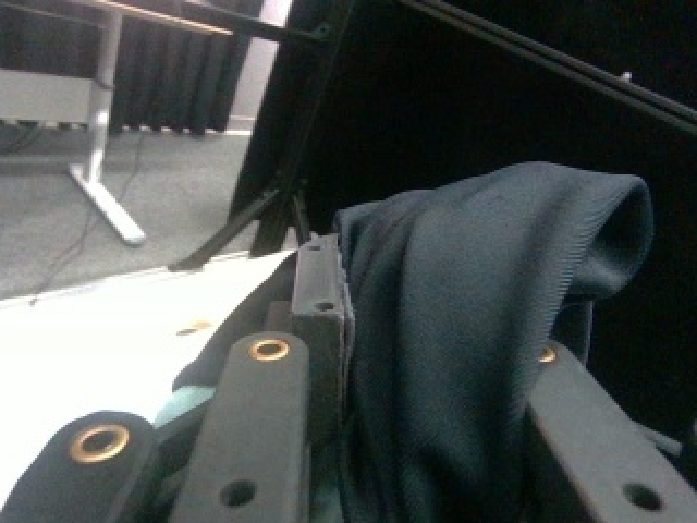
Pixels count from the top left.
[request] Depth-wise, the point at x=336, y=184 or the point at x=456, y=242: which comes first?
a. the point at x=336, y=184
b. the point at x=456, y=242
[reply] b. the point at x=456, y=242
[request] The point at x=221, y=203 further away than the point at x=279, y=120?
a. Yes
b. No
[reply] a. Yes
[request] the depth at the point at x=665, y=347?
a. 1.8ft
b. 3.4ft
[reply] b. 3.4ft
[request] What's the camera depth reading for the point at x=432, y=134?
a. 2.7ft
b. 6.6ft
c. 4.2ft
[reply] c. 4.2ft
[request] Is the point at x=639, y=321 more than 5.9ft from where the picture was taken?
a. No
b. Yes
[reply] a. No
[request] Give an estimate of the distance between the point at x=432, y=134 and the point at x=456, y=242.
a. 6.5ft
b. 4.1ft
[reply] b. 4.1ft
[request] how far is the point at x=639, y=321 from the point at x=665, y=347 in real life
[reply] 0.2ft.
